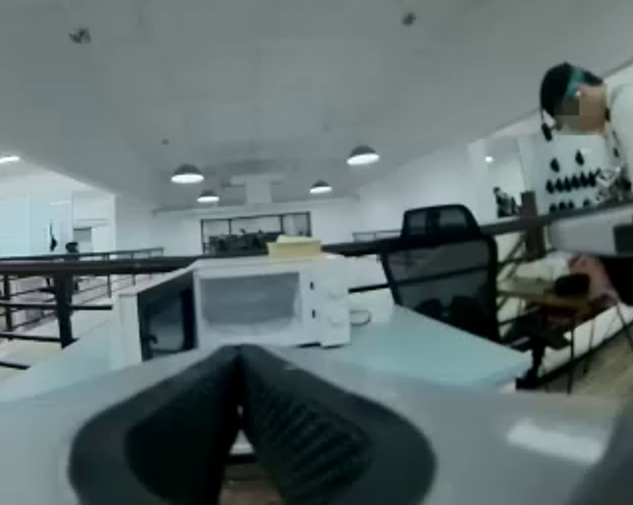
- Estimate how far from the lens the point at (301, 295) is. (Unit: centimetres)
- Its depth is about 90.0 cm.
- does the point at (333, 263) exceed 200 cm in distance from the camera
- No
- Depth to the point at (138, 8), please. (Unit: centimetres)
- Looks like 198.4 cm.
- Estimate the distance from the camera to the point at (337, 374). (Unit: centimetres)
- Approximately 8.8 cm.
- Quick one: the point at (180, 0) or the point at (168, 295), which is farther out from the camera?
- The point at (180, 0) lies farther out.
